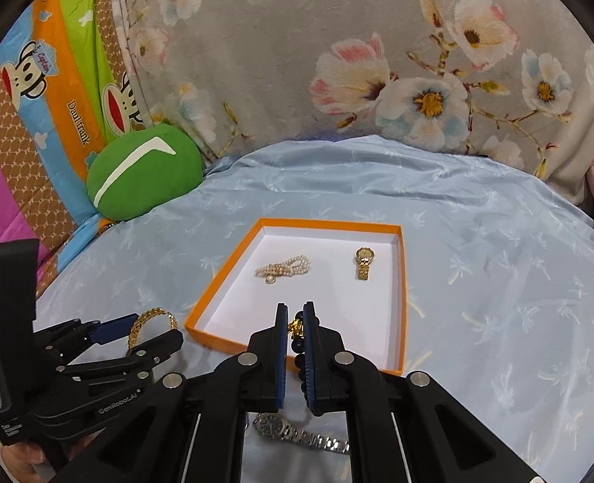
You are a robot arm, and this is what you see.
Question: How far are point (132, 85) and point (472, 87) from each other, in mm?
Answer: 895mm

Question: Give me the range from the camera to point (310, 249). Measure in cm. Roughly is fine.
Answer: 34cm

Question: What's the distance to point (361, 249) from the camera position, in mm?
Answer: 306mm

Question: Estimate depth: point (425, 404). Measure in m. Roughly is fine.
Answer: 0.05m

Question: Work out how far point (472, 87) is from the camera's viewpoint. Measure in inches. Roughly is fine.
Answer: 13in

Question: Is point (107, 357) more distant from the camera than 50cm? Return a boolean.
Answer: False

